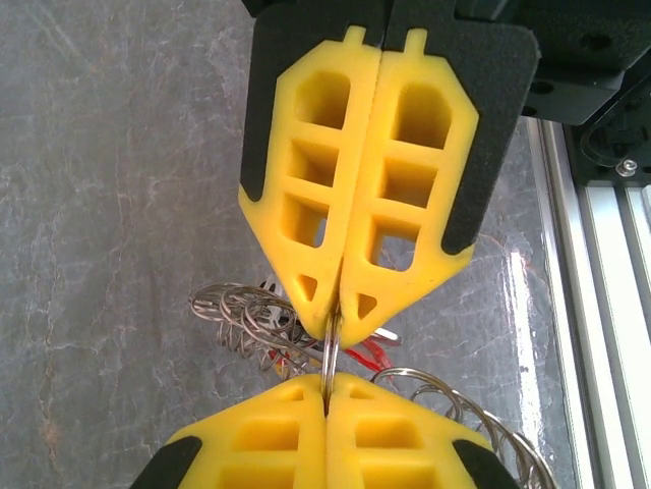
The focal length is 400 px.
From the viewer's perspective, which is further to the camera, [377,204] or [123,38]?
[123,38]

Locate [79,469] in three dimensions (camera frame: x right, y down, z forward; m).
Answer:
(-0.168, 0.156, 0.277)

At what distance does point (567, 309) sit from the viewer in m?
0.288

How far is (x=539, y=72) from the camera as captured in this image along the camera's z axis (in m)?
0.102

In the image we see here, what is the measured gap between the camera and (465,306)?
29.4cm

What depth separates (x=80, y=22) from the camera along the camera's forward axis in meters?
0.468

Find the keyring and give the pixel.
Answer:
[328, 351]

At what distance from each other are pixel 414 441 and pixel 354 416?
1.1cm

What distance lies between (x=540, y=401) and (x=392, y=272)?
0.247 meters

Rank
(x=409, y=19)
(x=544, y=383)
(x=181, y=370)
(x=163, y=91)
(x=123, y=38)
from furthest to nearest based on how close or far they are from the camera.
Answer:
1. (x=123, y=38)
2. (x=163, y=91)
3. (x=181, y=370)
4. (x=544, y=383)
5. (x=409, y=19)

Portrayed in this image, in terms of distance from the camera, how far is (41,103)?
1.385 ft

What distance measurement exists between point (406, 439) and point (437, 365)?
0.225 m

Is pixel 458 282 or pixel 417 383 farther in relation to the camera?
pixel 458 282

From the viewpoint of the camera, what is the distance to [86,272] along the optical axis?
1.105 feet

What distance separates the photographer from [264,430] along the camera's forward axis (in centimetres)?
7.2

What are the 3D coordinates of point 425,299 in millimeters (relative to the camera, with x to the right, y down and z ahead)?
(79, 40, 299)

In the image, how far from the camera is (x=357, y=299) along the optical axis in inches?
3.40

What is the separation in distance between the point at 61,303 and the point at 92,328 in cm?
3.9
